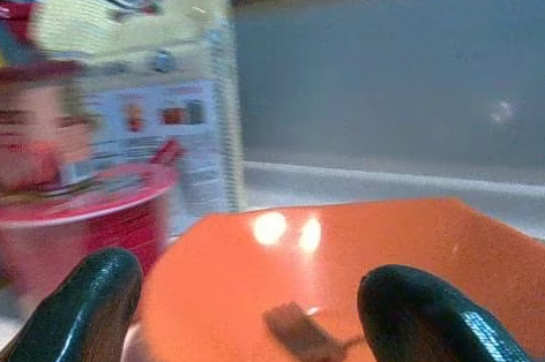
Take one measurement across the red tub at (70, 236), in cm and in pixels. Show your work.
Physical span ≈ 10.4 cm
Opposite edges: (0, 261), (167, 202)
Apparent span = sqrt((167 - 0)^2 + (261 - 202)^2) = 177 px
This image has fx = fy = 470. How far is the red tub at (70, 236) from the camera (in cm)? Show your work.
Distance = focal length * physical span / apparent span = 470 * 10.4 / 177 = 27.6 cm
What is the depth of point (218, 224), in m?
0.285
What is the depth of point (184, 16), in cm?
36.9
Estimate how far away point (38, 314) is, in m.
0.073
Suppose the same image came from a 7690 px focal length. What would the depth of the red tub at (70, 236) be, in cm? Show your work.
Distance = focal length * physical span / apparent span = 7690 * 10.4 / 177 = 451.8 cm
